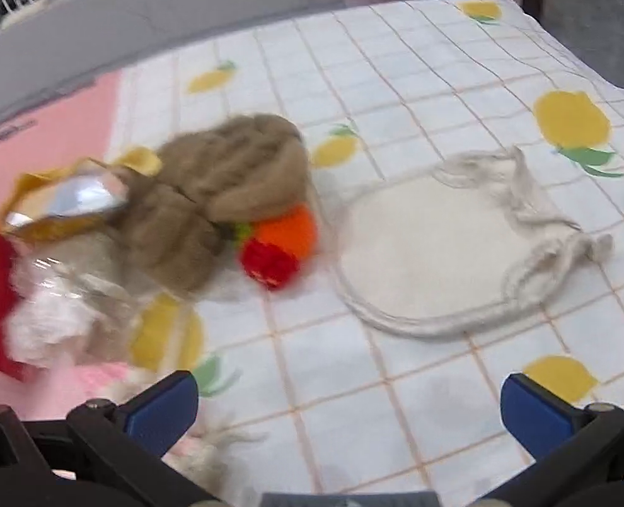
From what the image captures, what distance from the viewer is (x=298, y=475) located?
0.200 m

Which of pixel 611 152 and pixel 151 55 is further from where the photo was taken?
pixel 151 55

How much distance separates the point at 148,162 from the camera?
0.294m

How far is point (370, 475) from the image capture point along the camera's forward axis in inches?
7.72

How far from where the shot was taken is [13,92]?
55.74 inches

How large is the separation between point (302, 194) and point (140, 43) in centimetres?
151.4

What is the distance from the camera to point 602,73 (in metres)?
1.093

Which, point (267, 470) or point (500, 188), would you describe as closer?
point (267, 470)

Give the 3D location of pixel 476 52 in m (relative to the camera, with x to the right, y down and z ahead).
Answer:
(0.160, -0.200, 0.419)

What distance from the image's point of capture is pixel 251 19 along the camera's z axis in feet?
4.901

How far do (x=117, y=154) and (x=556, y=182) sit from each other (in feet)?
1.162

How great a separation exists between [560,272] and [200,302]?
20.5 centimetres

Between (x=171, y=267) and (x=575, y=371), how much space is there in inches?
8.85

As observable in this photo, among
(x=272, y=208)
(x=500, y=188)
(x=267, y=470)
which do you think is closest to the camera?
(x=267, y=470)

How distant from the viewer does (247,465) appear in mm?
207

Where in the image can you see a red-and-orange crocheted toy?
(279,248)

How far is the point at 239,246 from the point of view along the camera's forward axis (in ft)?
0.875

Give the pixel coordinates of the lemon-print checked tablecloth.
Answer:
(486, 93)

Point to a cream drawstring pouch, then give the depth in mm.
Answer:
[435, 262], 264 mm

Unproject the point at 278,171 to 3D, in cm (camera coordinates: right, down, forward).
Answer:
(-1.8, -4.4, 25.1)
